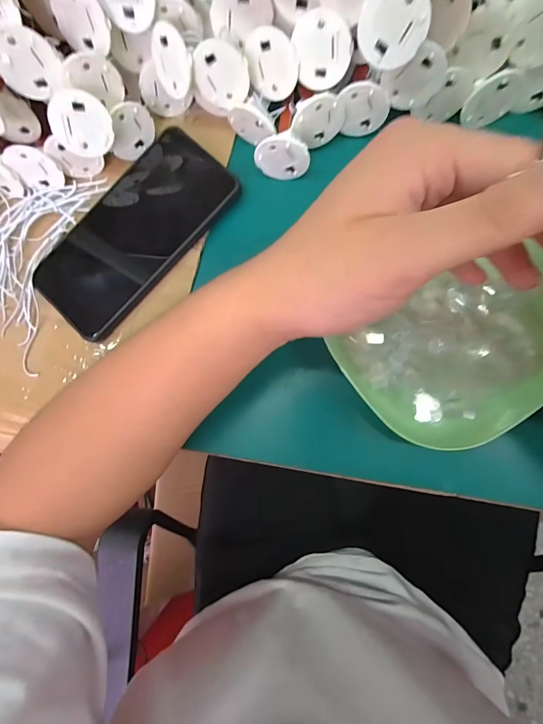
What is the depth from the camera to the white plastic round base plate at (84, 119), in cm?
23.6
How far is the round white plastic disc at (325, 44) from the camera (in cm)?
21.9
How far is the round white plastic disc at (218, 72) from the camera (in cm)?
23.3
